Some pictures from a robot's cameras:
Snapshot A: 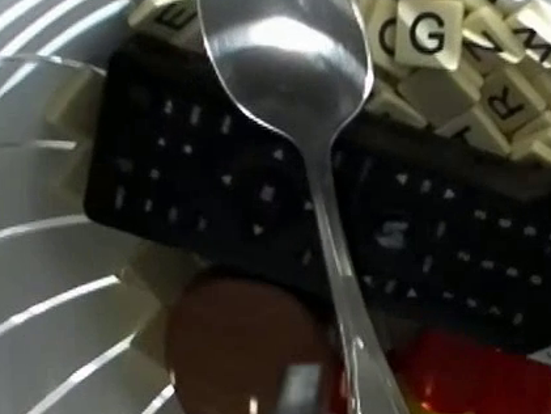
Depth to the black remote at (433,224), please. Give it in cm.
27.1 cm

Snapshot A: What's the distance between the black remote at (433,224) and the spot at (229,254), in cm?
6.1 cm

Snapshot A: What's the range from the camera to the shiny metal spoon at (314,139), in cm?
26.4 cm

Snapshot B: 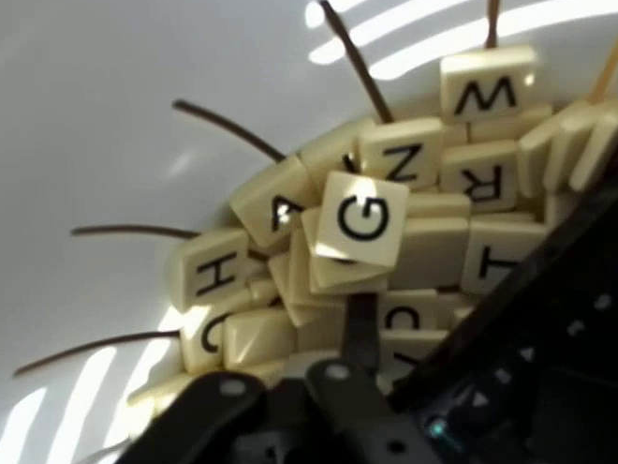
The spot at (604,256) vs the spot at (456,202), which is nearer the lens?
the spot at (604,256)

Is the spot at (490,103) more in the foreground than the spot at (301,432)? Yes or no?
no

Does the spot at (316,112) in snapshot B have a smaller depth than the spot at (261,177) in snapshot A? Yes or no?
yes

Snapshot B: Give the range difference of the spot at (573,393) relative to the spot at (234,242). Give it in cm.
-2.3 cm

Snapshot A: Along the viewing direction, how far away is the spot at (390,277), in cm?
28.1 cm

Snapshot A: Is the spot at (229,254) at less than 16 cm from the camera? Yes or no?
no

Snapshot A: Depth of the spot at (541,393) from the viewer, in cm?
30.2 cm

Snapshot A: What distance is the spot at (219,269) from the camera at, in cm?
29.7 cm

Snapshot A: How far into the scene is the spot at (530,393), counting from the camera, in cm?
30.3 cm

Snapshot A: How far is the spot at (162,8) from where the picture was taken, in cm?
27.3 cm

